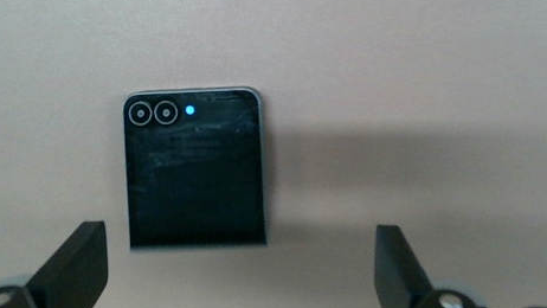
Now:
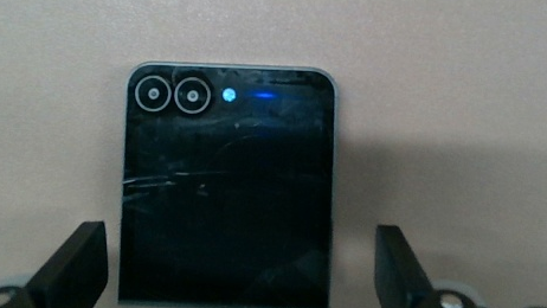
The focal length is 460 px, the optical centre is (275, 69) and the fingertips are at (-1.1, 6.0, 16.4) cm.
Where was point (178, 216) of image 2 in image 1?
[164, 192]
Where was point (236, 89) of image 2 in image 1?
[194, 106]
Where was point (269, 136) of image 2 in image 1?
[218, 135]
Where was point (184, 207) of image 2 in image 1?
[167, 186]
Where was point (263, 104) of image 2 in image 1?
[212, 114]
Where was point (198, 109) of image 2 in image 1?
[170, 121]
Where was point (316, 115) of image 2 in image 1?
[248, 118]
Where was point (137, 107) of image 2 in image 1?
[131, 123]
